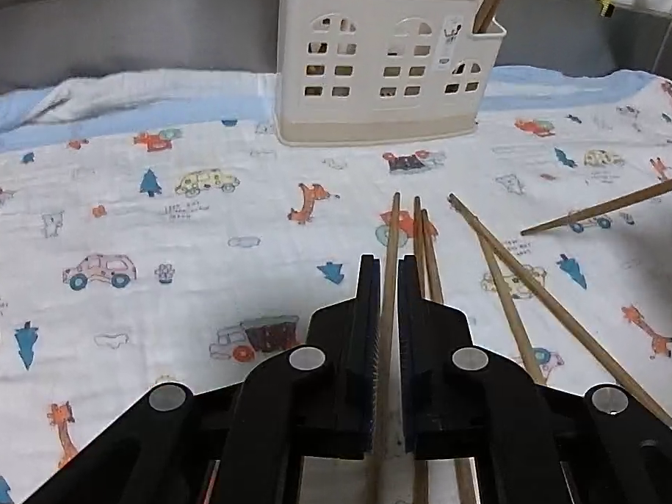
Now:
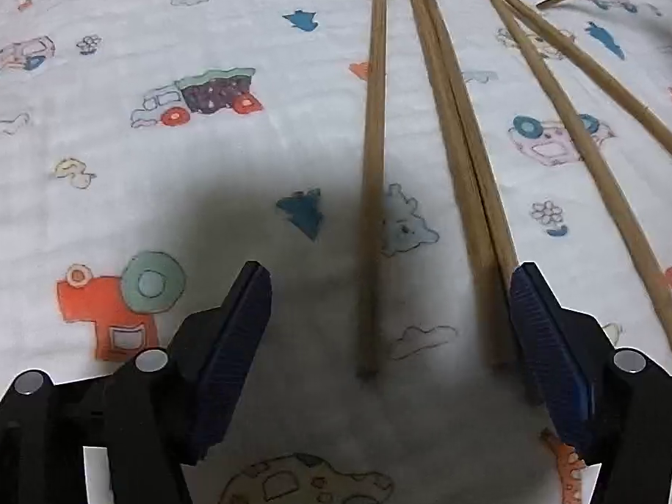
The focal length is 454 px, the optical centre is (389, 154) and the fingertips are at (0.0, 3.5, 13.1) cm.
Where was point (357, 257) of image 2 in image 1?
[368, 459]
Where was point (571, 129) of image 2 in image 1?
[526, 363]
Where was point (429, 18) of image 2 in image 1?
[427, 269]
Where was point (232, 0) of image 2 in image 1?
[278, 245]
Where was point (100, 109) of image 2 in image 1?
[185, 338]
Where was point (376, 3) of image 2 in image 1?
[389, 254]
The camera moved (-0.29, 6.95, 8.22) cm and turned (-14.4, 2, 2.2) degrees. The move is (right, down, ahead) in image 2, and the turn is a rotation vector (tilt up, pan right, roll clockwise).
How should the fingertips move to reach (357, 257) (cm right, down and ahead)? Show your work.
Match in image 1: (368, 459)
Lens distortion: too large to triangulate
Depth by eye ≈ 14.0 cm
Right of the camera = (x - centre x) * depth / focal length = (357 - 389) * 14.0 / 454 = -1.0 cm
Down from the camera = (y - centre y) * depth / focal length = (257 - 154) * 14.0 / 454 = 3.2 cm
Offset = (right, down, depth) - fingertips = (-1.0, 3.2, 14.0) - (0.0, 3.5, 13.1) = (-1.0, -0.3, 0.9) cm
Would closing now pinch that exact spot? maybe
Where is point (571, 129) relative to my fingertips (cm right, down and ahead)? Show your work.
Match in image 1: (526, 363)
Lens distortion: too large to triangulate
Depth by eye ≈ 19.1 cm
Right of the camera ≈ 8.1 cm
Down from the camera ≈ -1.1 cm
Offset = (right, down, depth) - fingertips = (8.1, -1.1, 19.1) - (0.0, 3.5, 13.1) = (8.1, -4.6, 6.0) cm
Would closing now pinch that exact spot? no
